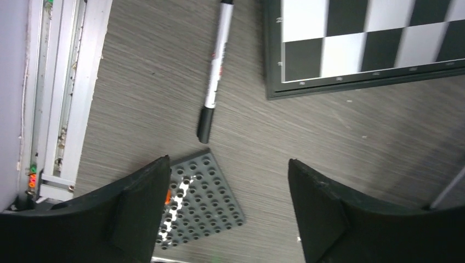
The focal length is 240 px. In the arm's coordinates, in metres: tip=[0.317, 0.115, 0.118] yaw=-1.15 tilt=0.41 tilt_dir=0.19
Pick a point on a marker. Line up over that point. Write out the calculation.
Marker: pixel (205, 119)
Going straight down, the gripper lands at: (219, 103)
Error right in the image ≈ -0.014 m
Error up in the image ≈ -0.014 m
Image right, in the arm's axes = (cos(yaw), sin(yaw)) = (cos(-1.15), sin(-1.15)) = (0.408, -0.913)
Image up, in the arm's axes = (-sin(yaw), cos(yaw)) = (0.913, 0.408)
Move = error right · image right + error up · image up = -0.014 · (0.408, -0.913) + (-0.014) · (0.913, 0.408) = (-0.018, 0.007) m
New position = tip + move = (0.317, 0.115) + (-0.018, 0.007) = (0.299, 0.122) m
Distance to move = √((-0.018)² + 0.007²) = 0.019 m
Already lined up (within 0.02 m)? 0.019 < 0.02, so yes
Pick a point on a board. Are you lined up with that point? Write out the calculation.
Board: pixel (344, 45)
Going straight down, the gripper lands at: (219, 103)
Error right in the image ≈ 0.108 m
Error up in the image ≈ 0.059 m
Image right, in the arm's axes = (cos(yaw), sin(yaw)) = (cos(-1.15), sin(-1.15)) = (0.408, -0.913)
Image up, in the arm's axes = (-sin(yaw), cos(yaw)) = (0.913, 0.408)
Move = error right · image right + error up · image up = 0.108 · (0.408, -0.913) + 0.059 · (0.913, 0.408) = (0.098, -0.075) m
New position = tip + move = (0.317, 0.115) + (0.098, -0.075) = (0.415, 0.040) m
Distance to move = √(0.098² + (-0.075)²) = 0.123 m
Lined up (within 0.02 m)? 0.123 ≥ 0.02, so no
